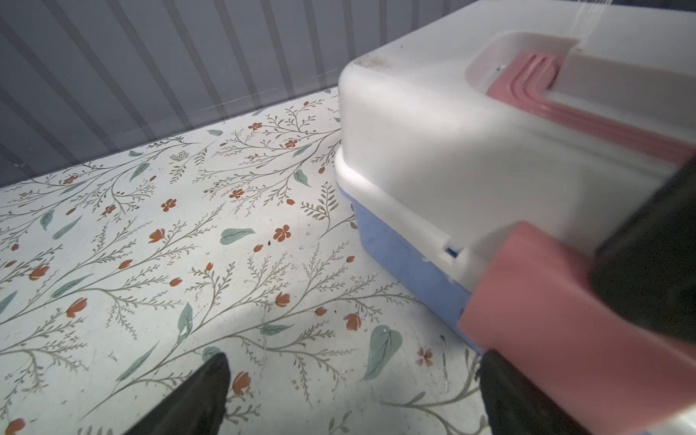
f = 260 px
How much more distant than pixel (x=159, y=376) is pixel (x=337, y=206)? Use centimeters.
7.2 cm

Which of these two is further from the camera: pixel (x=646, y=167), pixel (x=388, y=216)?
Pixel (x=388, y=216)

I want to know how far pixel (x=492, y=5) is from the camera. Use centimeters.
14.7 cm

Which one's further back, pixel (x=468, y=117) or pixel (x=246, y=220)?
Pixel (x=246, y=220)

